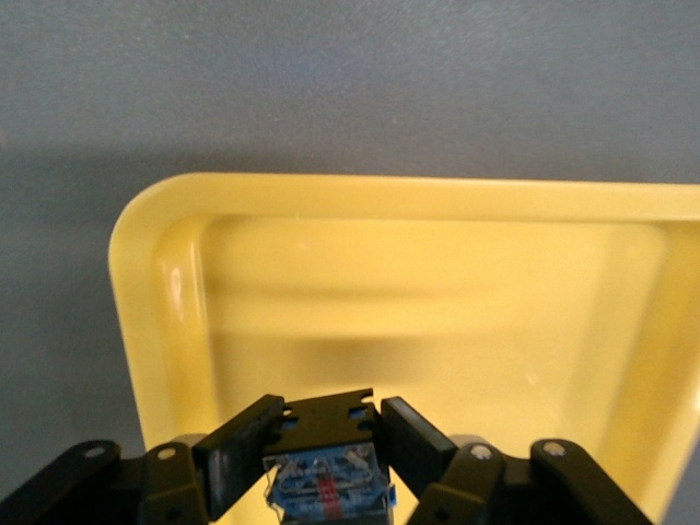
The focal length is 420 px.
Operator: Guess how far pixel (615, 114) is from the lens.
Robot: 17.9cm
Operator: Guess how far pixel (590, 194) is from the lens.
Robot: 16.0cm
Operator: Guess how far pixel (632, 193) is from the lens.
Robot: 16.2cm
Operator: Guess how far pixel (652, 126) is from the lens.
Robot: 18.2cm
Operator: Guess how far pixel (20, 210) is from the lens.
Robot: 17.6cm
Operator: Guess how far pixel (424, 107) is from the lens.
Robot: 17.2cm
